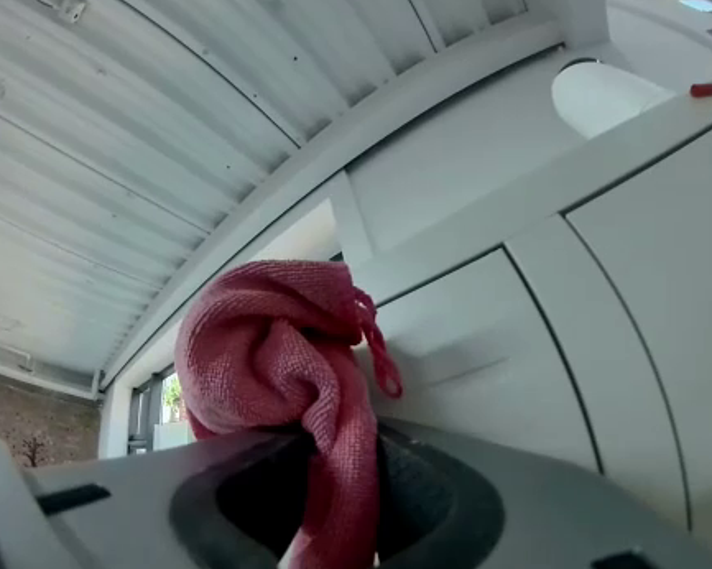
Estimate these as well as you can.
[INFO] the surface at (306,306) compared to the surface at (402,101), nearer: The surface at (306,306).
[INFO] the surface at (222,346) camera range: 81 millimetres.
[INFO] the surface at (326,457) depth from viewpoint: 81 millimetres.
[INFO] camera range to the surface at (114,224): 1046 millimetres.
